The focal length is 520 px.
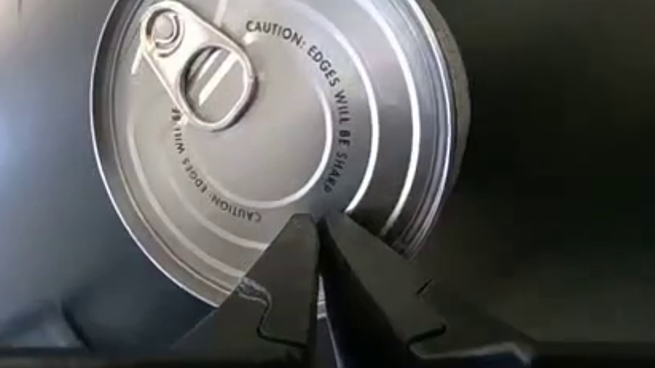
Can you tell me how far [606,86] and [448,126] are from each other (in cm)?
3.3

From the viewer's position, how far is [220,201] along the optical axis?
11.4cm

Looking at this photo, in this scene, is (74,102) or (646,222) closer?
(646,222)

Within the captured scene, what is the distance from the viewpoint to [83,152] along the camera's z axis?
0.143 meters

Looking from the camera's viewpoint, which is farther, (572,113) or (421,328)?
(572,113)

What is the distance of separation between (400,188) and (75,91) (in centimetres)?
9.7

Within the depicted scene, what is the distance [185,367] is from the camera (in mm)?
34

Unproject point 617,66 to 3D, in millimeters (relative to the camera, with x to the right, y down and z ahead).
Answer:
(56, -23, 103)

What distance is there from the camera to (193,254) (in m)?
0.116

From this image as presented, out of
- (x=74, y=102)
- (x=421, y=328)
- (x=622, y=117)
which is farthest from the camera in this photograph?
(x=74, y=102)

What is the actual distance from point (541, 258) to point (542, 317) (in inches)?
0.52

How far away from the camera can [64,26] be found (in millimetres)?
137

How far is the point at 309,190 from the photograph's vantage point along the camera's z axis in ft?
0.359

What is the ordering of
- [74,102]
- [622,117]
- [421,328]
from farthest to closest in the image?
[74,102] → [622,117] → [421,328]

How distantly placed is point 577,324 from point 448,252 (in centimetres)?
3.0

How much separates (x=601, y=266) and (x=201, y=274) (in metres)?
0.084

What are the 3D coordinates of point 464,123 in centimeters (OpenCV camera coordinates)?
(2.7, -1.2, 10.6)

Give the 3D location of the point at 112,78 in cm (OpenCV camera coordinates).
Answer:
(-4.9, -2.4, 11.4)

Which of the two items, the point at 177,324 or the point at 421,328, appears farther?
the point at 177,324

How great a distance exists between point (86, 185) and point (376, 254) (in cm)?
9.9

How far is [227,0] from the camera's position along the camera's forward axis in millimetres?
106

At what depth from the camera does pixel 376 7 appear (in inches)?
3.95

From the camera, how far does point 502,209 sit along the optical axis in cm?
11.4
